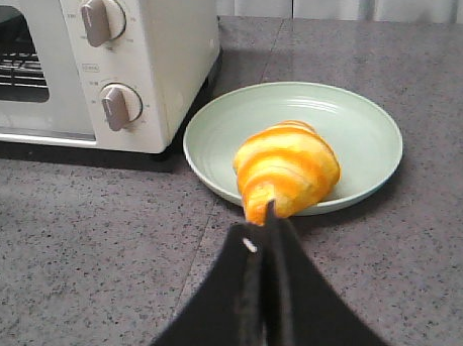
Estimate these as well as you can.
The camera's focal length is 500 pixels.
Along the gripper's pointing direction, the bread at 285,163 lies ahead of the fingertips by 23 centimetres.
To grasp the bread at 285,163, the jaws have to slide right.
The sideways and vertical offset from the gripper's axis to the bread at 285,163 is 2 centimetres to the right and 8 centimetres down.
